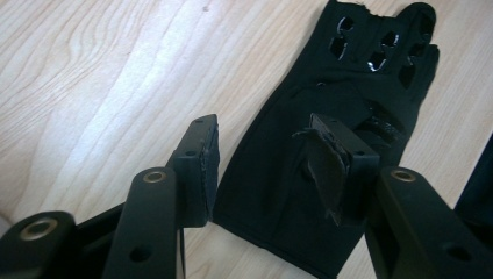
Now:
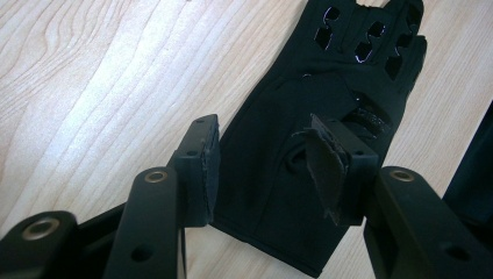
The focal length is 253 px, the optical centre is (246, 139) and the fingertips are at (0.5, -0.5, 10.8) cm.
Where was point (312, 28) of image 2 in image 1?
[326, 37]
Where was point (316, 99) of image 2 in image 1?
[331, 108]
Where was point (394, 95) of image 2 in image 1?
[407, 104]
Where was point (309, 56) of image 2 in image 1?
[324, 65]
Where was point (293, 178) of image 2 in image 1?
[309, 185]
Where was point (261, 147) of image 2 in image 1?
[277, 154]
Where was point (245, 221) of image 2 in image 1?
[263, 227]
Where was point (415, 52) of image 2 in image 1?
[427, 61]
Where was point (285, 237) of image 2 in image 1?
[301, 244]
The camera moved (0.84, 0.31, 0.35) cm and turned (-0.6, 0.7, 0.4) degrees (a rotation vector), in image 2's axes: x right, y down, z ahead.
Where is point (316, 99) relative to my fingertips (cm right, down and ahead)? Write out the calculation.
Same point in image 1: (331, 108)
Lens distortion: small
With the camera's turn undone = (331, 108) rotated by (0.6, -0.7, -0.4) degrees = (327, 105)
Shift in x = 327 - 316 = 11 px
Pixels from centre = 327 - 246 = 81 px
Depth = (focal length · move right - pixels from centre · move ahead) / shift = (253 · 0.84 - 81 · 0.35) / 11 = (212.52 - 28.35) / 11 = 184.17 / 11 = 16.7 cm
Right of the camera = (x - centre x) · depth / focal length = (316 - 246) · 16.7 / 253 = 4.6 cm
Down from the camera = (y - centre y) · depth / focal length = (99 - 139) · 16.7 / 253 = -2.6 cm
Offset = (right, down, depth) - fingertips = (4.6, -2.6, 16.7) - (0.5, -0.5, 10.8) = (4.1, -2.1, 5.9) cm
Between the fingers? no
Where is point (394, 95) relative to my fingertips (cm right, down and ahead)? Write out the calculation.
Same point in image 1: (407, 104)
Lens distortion: small
With the camera's turn undone = (407, 104) rotated by (0.6, -0.7, -0.4) degrees = (403, 100)
Shift in x = 403 - 394 = 9 px, too small to triangulate
Depth ≈ 17.4 cm
Right of the camera = (x - centre x) · depth / focal length = (394 - 246) · 17.4 / 253 = 10.2 cm
Down from the camera = (y - centre y) · depth / focal length = (95 - 139) · 17.4 / 253 = -3.0 cm
Offset = (right, down, depth) - fingertips = (10.2, -3.0, 17.4) - (0.5, -0.5, 10.8) = (9.7, -2.5, 6.6) cm
Between the fingers? no
